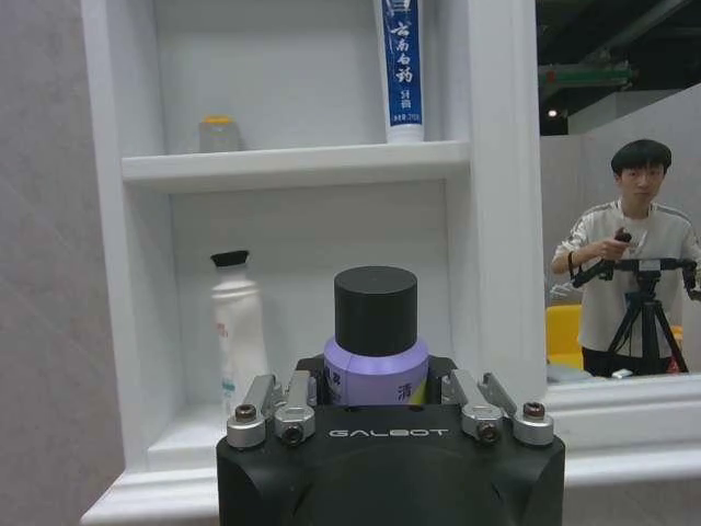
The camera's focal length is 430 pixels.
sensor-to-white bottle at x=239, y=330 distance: 0.347 m
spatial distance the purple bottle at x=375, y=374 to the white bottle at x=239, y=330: 0.205 m
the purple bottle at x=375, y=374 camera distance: 0.169 m
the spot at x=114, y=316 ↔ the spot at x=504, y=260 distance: 0.294 m
